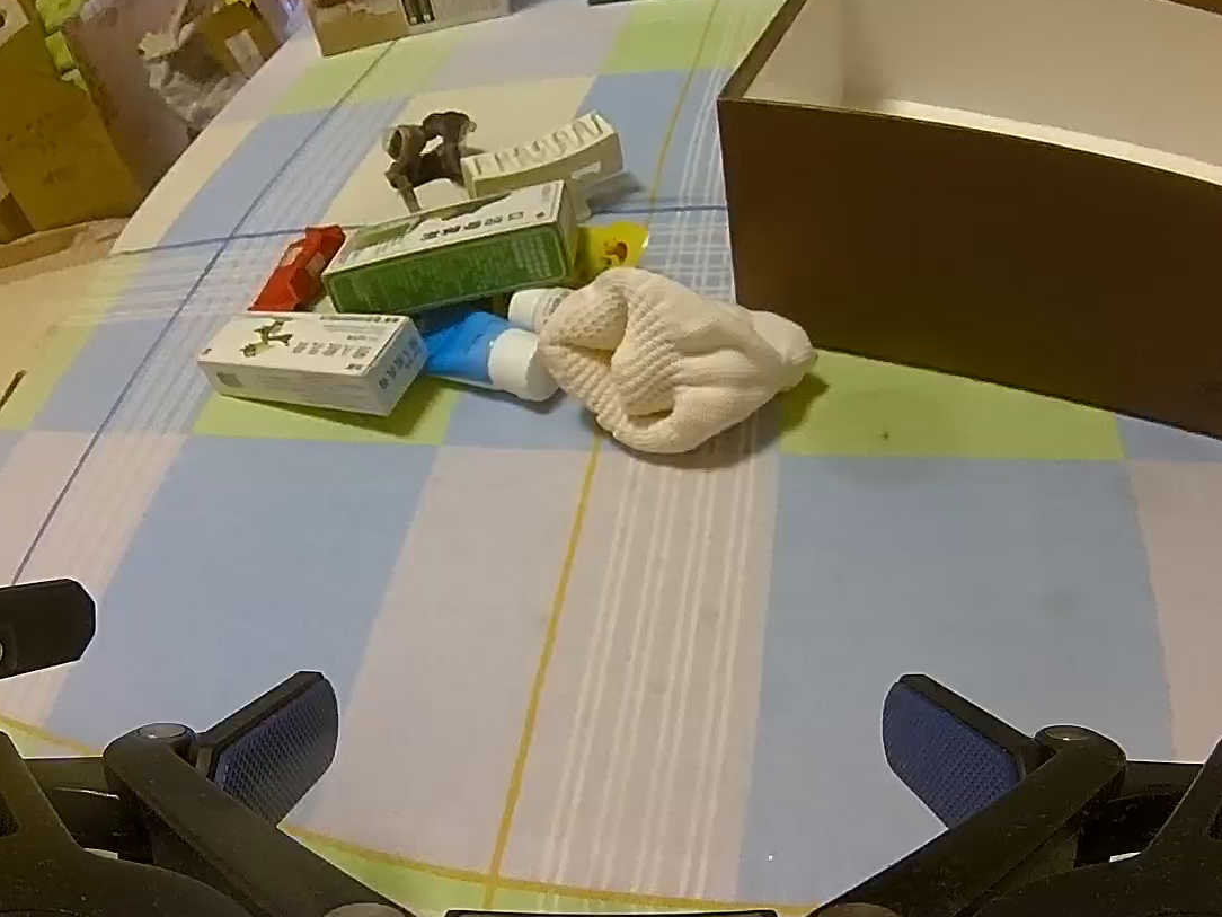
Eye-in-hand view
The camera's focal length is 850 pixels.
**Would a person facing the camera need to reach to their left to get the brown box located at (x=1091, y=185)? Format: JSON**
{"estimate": "yes"}

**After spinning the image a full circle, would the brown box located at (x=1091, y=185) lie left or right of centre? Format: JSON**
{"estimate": "right"}

